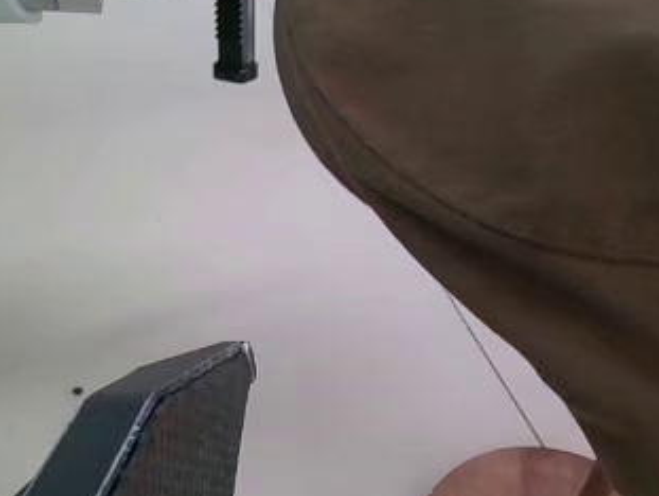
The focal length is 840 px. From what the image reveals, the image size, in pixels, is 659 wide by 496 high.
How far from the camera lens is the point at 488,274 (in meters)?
0.167

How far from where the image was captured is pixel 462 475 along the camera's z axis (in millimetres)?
411

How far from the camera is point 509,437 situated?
438 mm

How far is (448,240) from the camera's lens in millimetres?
173

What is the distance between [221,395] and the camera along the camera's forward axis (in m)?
0.094

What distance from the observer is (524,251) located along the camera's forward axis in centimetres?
15.9

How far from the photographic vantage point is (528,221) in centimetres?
15.9

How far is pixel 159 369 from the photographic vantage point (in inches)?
3.52

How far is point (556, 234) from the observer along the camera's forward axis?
6.14 inches
